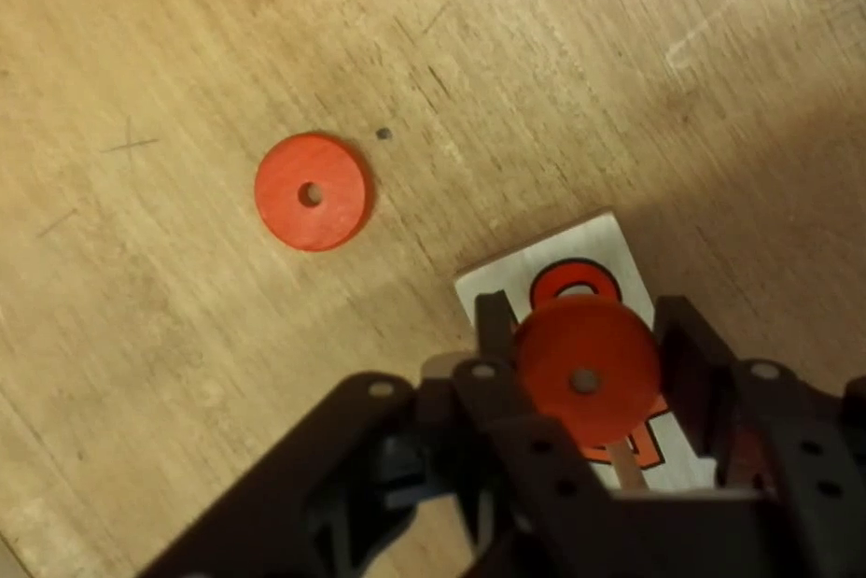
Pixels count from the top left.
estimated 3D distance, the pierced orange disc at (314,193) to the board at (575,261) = 9 centimetres
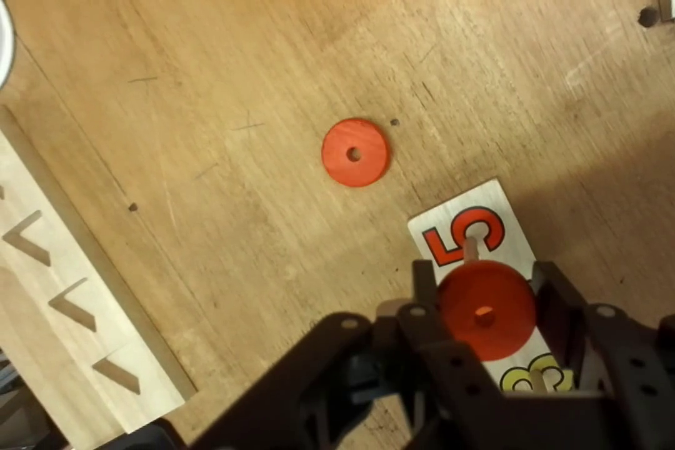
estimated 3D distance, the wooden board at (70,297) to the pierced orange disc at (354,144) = 20 centimetres
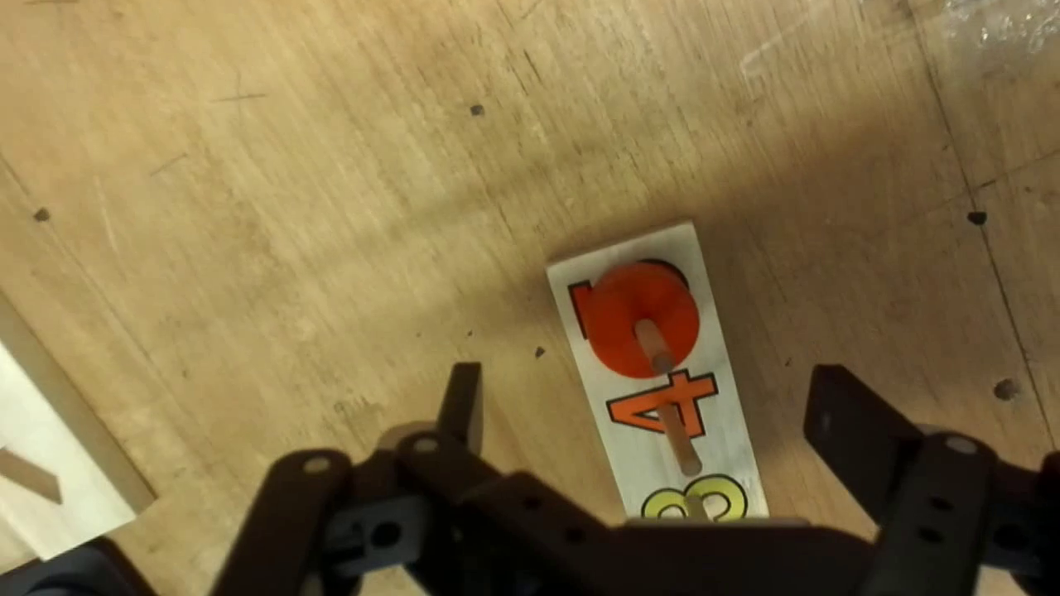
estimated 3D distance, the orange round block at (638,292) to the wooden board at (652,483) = 8 centimetres
